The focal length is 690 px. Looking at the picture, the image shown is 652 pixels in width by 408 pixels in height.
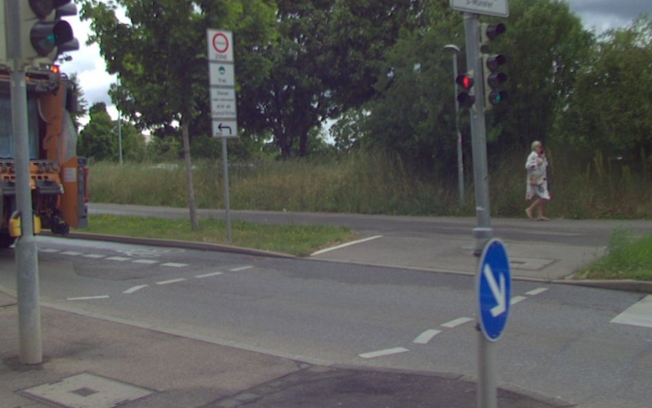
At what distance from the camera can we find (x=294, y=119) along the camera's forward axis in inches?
1053

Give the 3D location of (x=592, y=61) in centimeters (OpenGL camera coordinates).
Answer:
(665, 351, -1793)

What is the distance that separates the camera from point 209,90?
48.5 ft

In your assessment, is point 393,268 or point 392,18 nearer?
point 393,268

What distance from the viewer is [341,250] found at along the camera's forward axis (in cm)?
1169

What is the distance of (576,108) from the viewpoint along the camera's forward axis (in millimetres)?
16780

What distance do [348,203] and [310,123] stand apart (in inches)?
421

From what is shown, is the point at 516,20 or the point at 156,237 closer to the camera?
the point at 156,237

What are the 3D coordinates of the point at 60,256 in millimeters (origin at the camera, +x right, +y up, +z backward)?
(-4745, -923, -11950)

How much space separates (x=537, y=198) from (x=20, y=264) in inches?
416

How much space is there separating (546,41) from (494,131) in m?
2.64

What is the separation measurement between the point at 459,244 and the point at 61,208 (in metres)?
6.83

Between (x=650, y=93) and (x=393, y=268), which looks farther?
(x=650, y=93)

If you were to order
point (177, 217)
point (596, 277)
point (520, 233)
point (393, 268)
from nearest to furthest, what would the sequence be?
1. point (596, 277)
2. point (393, 268)
3. point (520, 233)
4. point (177, 217)

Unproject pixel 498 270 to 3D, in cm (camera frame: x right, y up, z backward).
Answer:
(229, -86, -965)

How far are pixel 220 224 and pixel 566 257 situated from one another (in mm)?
8378

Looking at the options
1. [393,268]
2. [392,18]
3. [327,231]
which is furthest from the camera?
[392,18]

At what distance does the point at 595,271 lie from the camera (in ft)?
29.6

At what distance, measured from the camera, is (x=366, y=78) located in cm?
2261

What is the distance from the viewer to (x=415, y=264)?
34.1 ft

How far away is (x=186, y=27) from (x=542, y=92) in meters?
9.22

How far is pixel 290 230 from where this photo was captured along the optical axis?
1501 centimetres

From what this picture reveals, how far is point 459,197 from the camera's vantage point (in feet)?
56.7
